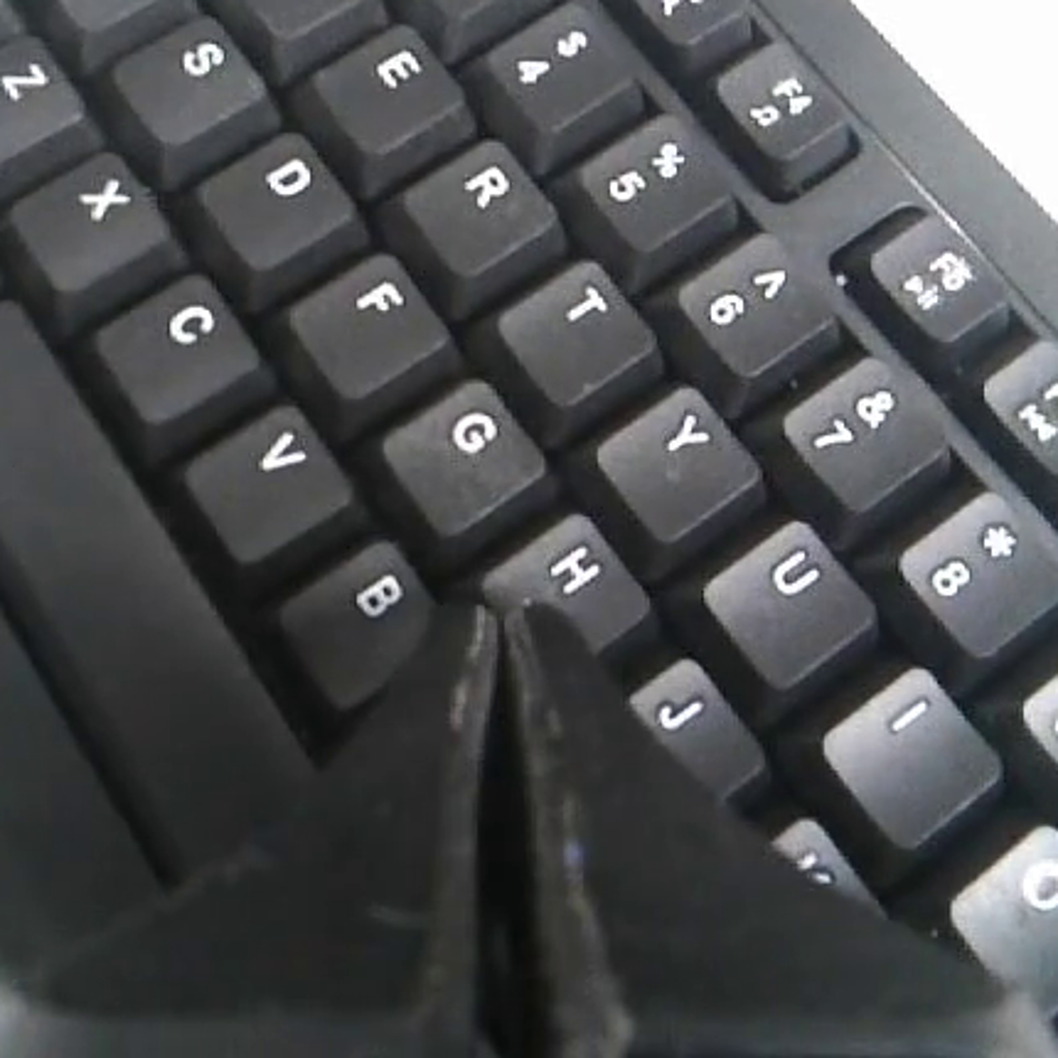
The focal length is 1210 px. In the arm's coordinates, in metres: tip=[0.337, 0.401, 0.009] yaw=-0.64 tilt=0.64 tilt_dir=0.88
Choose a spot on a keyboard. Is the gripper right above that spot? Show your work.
Keyboard: at (234, 271)
Going straight down, the gripper lands at: (497, 761)
Offset right in the picture: about -0.031 m
Offset up in the picture: about 0.053 m
Picture right, in the arm's axes = (cos(yaw), sin(yaw)) = (cos(-0.64), sin(-0.64)) = (0.802, -0.597)
Picture up, in the arm's axes = (-sin(yaw), cos(yaw)) = (0.597, 0.802)
Move = offset right * picture right + offset up * picture up = -0.031 * (0.802, -0.597) + 0.053 * (0.597, 0.802) = (0.007, 0.061) m
Goal = tip + move = (0.337, 0.401) + (0.007, 0.061) = (0.344, 0.462) m
Length of the move = sqrt(0.007^2 + 0.061^2) = 0.061 m
Lined up (within 0.02 m)? 0.061 >= 0.02, so no
